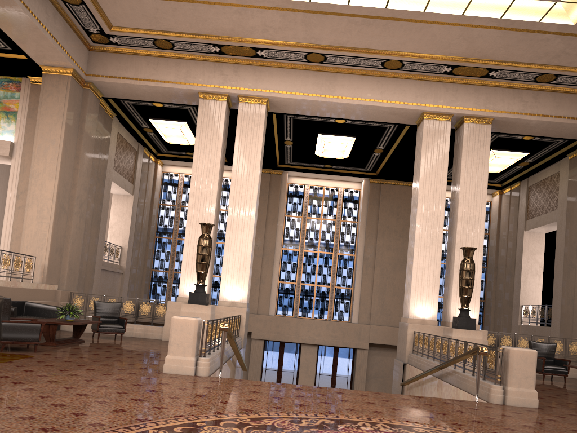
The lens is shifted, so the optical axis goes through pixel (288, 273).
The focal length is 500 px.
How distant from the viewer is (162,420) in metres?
4.41

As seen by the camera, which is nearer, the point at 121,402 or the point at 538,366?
the point at 121,402

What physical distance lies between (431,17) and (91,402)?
9.83 metres

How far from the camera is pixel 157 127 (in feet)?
51.5

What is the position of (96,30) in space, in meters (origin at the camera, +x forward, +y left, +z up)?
(11.88, 4.59, 5.80)

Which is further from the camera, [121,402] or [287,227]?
[287,227]

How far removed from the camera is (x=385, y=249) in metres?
19.2

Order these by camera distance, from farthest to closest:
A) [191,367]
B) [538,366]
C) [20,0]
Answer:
[538,366] > [20,0] > [191,367]

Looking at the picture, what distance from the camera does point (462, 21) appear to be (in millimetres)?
10320

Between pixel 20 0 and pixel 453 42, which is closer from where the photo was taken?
pixel 20 0

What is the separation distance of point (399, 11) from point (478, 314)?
718 cm

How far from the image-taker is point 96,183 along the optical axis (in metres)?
14.1

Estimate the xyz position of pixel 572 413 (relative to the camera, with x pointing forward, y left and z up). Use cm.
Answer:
(681, -389, -192)

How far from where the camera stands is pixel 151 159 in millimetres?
18958

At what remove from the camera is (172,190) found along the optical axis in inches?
790

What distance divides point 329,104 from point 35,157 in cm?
735

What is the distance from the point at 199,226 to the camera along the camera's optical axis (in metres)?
12.5

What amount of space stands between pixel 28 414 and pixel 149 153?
51.9 feet

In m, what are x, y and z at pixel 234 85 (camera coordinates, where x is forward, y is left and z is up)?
(12.60, 1.38, 4.76)

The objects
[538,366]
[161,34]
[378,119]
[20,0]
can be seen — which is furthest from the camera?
[378,119]

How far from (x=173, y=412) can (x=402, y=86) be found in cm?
1072

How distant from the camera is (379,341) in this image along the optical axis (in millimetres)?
18644

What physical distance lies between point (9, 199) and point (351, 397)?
10631mm
